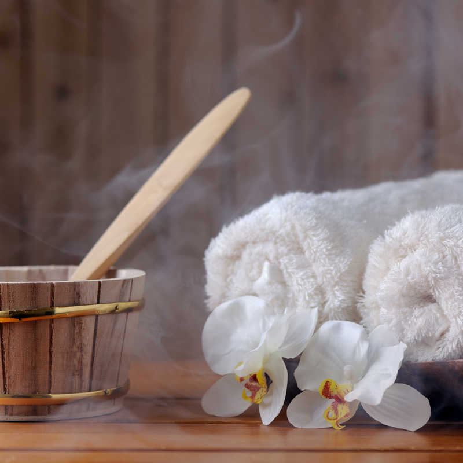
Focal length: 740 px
Query: Can you see whether the yellow orchid center at column 337, row 403 or the wooden ladle is farther from the camera?
Result: wooden ladle
Query: How much distance separates the camera from the white orchid flower at column 355, row 380 in cm? No need to be exact. Number only.
Result: 45
Query: Do you know how wide the orchid petal at column 235, row 331 is in cm? No need to be exact. Number only.
Result: 5
Query: What size is the yellow orchid center at column 337, row 403 along its longest edge in cm? No need to be exact. Number only.
Result: 3
Query: The white orchid flower at column 355, row 380 width in cm? No need to be exact. Number only.
Result: 8
